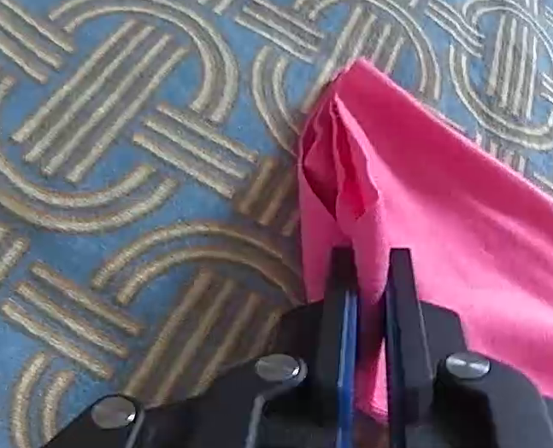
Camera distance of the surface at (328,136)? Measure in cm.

15

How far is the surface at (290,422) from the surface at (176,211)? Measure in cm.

7

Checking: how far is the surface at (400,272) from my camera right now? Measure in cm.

11

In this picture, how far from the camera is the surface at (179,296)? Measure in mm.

126

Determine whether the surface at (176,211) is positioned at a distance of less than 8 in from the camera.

yes

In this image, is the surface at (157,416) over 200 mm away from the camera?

no

